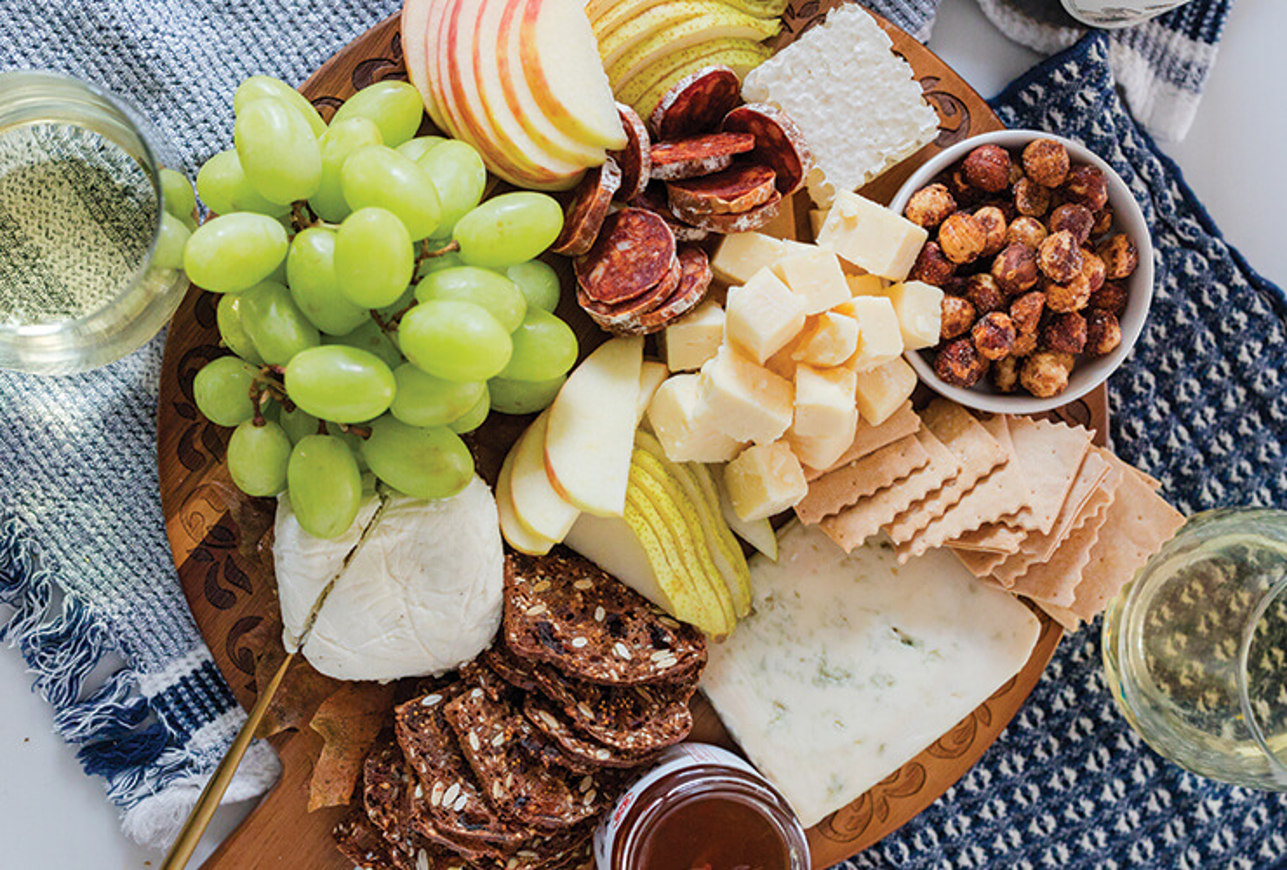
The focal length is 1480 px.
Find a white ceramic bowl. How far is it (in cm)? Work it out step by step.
Position in the image: (1136, 281)
Edges: (1046, 409), (1049, 134)
Apparent span = √((1049 − 1046)² + (409 − 134)²) = 275 px
Physical span ≈ 8.7 cm
Distance = focal length × physical span / apparent span = 1480 × 8.7 / 275 = 46.8 cm
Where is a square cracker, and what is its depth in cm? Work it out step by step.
Position in the image: (966, 455)
Edges: (905, 542), (976, 420)
Apparent span = √((976 − 905)² + (542 − 420)²) = 141 px
Physical span ≈ 4.6 cm
Distance = focal length × physical span / apparent span = 1480 × 4.6 / 141 = 48.3 cm
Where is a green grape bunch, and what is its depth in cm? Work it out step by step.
Position in the image: (364, 300)
Edges: (291, 87), (409, 495)
Apparent span = √((409 − 291)² + (495 − 87)²) = 425 px
Physical span ≈ 12.1 cm
Distance = focal length × physical span / apparent span = 1480 × 12.1 / 425 = 42.1 cm
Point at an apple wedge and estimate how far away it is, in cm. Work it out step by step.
Position in the image: (597, 428)
Edges: (581, 508), (614, 338)
Apparent span = √((614 − 581)² + (508 − 338)²) = 173 px
Physical span ≈ 5.4 cm
Distance = focal length × physical span / apparent span = 1480 × 5.4 / 173 = 46.2 cm
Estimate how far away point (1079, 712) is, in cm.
52.7
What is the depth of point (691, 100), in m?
0.46
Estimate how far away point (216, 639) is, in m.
0.48
